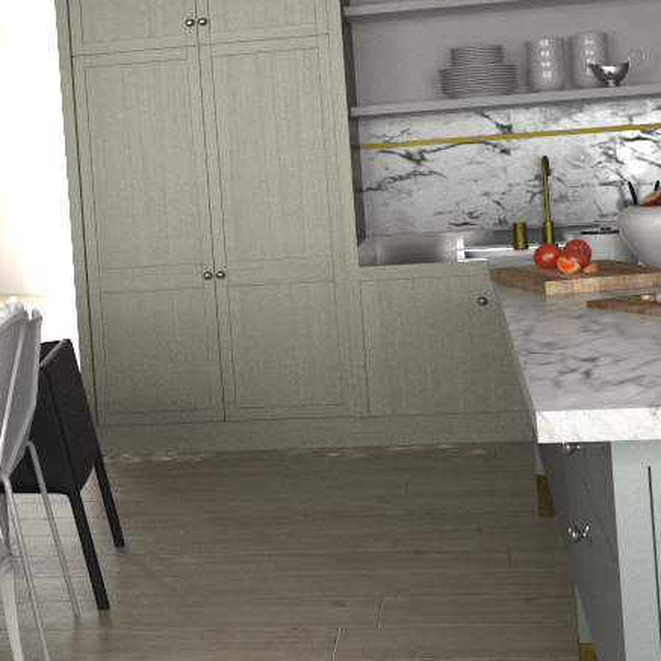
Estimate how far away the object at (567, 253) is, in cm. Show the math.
Edges: (533, 256), (591, 253)
True size ≈ 13.0 cm
Size in the image = √((591 - 533)² + (256 - 253)²) = 58 px
Focal length ≈ 1340 px
Depth = focal length · true size / size in the image = 1340 · 13.0 / 58 = 300.3 cm
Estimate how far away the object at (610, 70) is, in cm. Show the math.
Edges: (586, 68), (643, 57)
True size ≈ 21.4 cm
Size in the image = √((643 - 586)² + (68 - 57)²) = 58 px
Depth = focal length · true size / size in the image = 1340 · 21.4 / 58 = 494.4 cm
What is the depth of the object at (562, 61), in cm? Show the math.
Edges: (526, 59), (607, 59)
True size ≈ 30.3 cm
Size in the image = 607 - 526 = 81 px
Depth = focal length · true size / size in the image = 1340 · 30.3 / 81 = 501.3 cm
